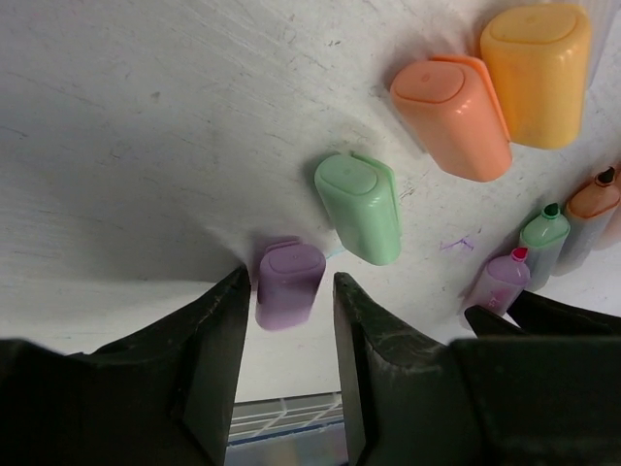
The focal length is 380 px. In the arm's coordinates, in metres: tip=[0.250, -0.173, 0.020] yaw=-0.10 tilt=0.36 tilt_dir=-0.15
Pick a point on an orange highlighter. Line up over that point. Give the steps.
Orange highlighter: at (442, 96)
Spot straight below the gripper: (289, 279)
Error right in the image ≈ 0.035 m
Error up in the image ≈ 0.079 m
Image right, in the arm's axes = (cos(yaw), sin(yaw)) = (cos(-0.10), sin(-0.10)) = (0.995, -0.100)
Image up, in the arm's axes = (-sin(yaw), cos(yaw)) = (0.100, 0.995)
Move = error right · image right + error up · image up = 0.035 · (0.995, -0.100) + 0.079 · (0.100, 0.995) = (0.043, 0.075) m
Target = tip + move = (0.250, -0.173) + (0.043, 0.075) = (0.293, -0.098) m
Distance to move = √(0.043² + 0.075²) = 0.086 m
Lined up to begin with (within 0.02 m)? 0.086 ≥ 0.02, so no
